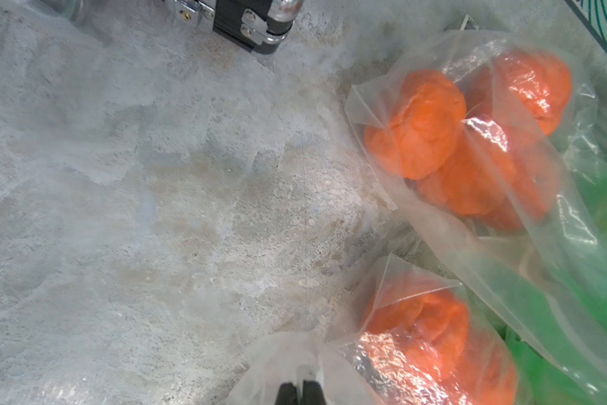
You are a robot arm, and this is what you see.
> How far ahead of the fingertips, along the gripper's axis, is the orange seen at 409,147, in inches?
approximately 4.9 in
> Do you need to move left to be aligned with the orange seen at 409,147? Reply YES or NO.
NO
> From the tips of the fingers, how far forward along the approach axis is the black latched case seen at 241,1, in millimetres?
approximately 116 mm
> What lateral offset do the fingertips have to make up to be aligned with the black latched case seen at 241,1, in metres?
0.029 m left
